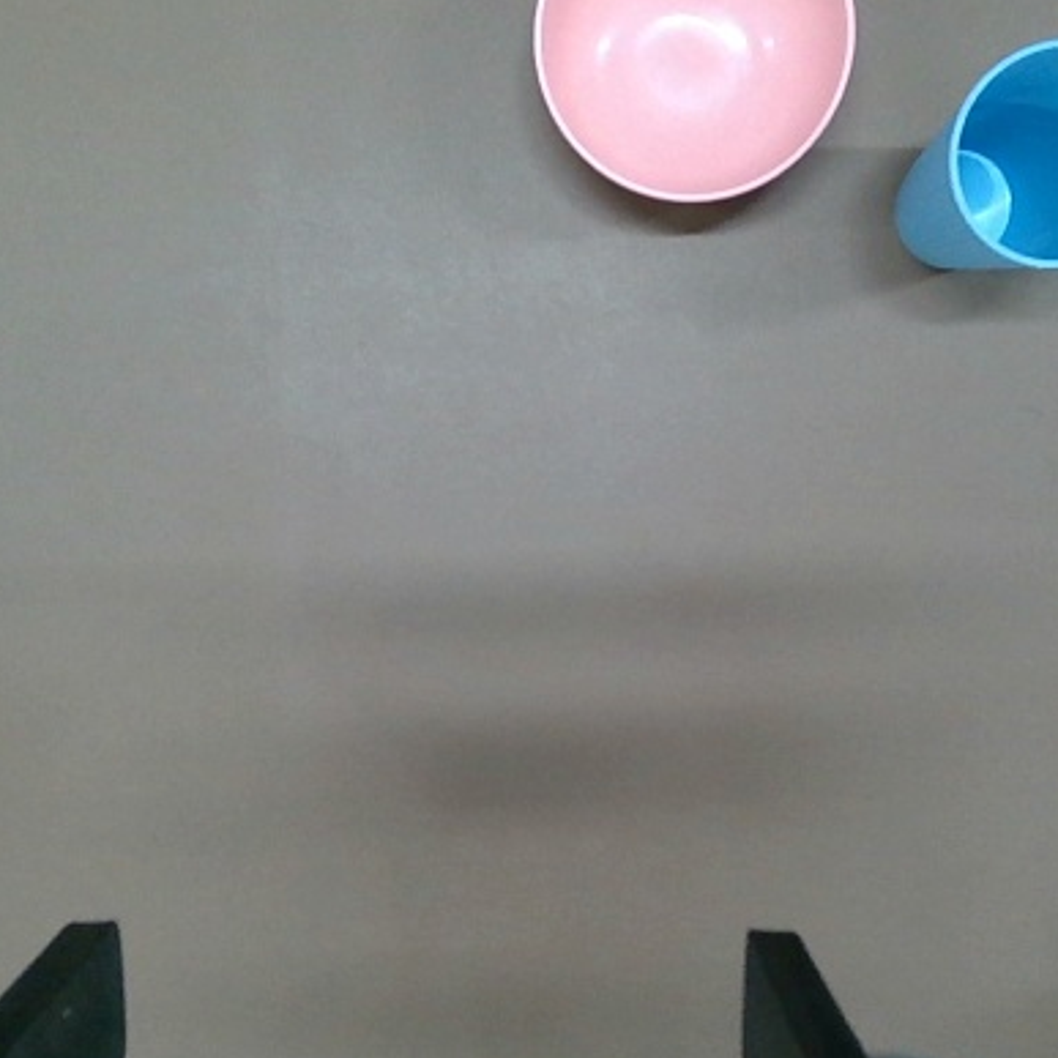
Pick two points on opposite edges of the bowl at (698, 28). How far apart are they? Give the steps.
Actual size ≈ 13.3 cm
Edges: (537, 54), (851, 54)
Apparent size = 851 − 537 = 314 px
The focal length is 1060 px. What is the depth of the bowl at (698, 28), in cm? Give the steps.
Distance = focal length × actual size / apparent size = 1060 × 13.3 / 314 = 44.9 cm
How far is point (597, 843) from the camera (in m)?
0.549
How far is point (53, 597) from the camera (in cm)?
53.9
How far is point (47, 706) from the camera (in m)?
0.547
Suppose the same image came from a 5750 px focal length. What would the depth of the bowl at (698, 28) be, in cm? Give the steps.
Distance = focal length × actual size / apparent size = 5750 × 13.3 / 314 = 243.6 cm
